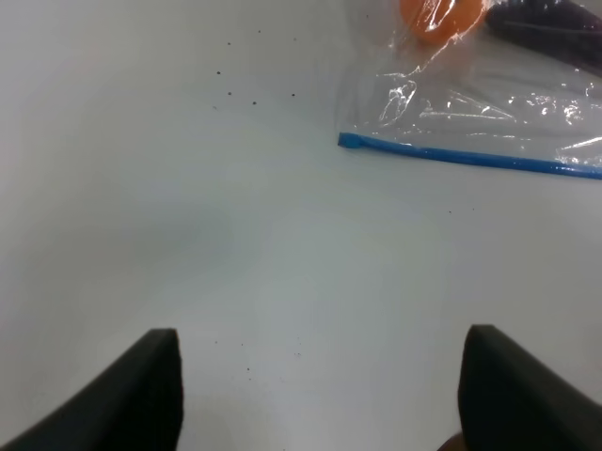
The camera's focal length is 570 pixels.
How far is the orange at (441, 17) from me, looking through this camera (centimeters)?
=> The orange at (441, 17) sits about 50.2 centimeters away.
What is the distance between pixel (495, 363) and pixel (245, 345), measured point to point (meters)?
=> Around 0.285 meters.
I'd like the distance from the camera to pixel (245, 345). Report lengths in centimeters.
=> Approximately 38.0 centimeters.
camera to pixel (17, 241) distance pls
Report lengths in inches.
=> It's about 16.3 inches away.
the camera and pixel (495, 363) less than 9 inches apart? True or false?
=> true
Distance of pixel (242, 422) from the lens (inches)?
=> I'd say 13.9 inches.
